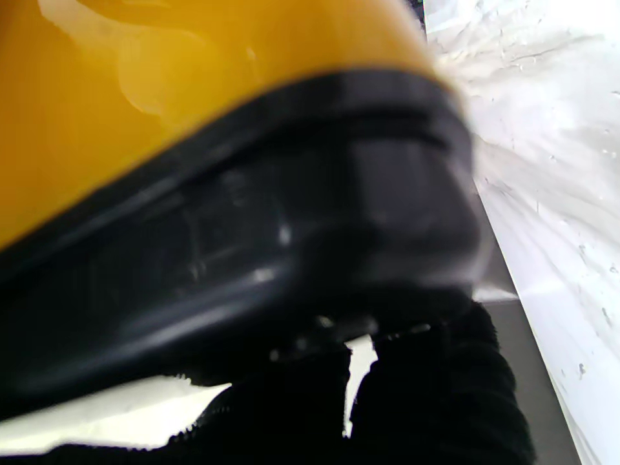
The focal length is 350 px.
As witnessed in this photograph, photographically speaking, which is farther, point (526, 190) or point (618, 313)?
point (526, 190)

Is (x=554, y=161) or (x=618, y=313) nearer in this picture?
(x=618, y=313)

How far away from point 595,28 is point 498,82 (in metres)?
0.205

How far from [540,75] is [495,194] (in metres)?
0.244

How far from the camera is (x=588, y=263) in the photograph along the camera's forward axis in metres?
0.267

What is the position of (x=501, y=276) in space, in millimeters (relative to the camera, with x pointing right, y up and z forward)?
(281, -65, 523)

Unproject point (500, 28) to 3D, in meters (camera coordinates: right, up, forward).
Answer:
(0.186, 0.200, 0.350)

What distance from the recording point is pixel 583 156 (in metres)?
0.245

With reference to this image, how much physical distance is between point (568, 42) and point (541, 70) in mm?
50

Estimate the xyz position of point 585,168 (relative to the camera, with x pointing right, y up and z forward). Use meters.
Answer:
(0.190, 0.044, 0.246)

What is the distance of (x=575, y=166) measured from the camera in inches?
10.26

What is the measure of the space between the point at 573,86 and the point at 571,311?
0.641ft

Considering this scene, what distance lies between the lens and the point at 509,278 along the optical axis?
51.7cm

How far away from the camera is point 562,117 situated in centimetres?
26.4

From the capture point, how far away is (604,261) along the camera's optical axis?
243 millimetres

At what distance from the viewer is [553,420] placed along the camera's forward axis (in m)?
0.401

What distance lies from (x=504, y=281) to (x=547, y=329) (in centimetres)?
12.6

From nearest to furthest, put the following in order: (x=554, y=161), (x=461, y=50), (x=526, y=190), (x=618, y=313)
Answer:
(x=618, y=313), (x=554, y=161), (x=526, y=190), (x=461, y=50)

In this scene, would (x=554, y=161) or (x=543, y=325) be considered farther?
(x=543, y=325)

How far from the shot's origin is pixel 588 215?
253 mm

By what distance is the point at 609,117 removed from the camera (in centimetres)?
20.8

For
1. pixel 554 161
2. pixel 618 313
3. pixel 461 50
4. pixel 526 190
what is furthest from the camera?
pixel 461 50

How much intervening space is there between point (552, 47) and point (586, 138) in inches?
2.90
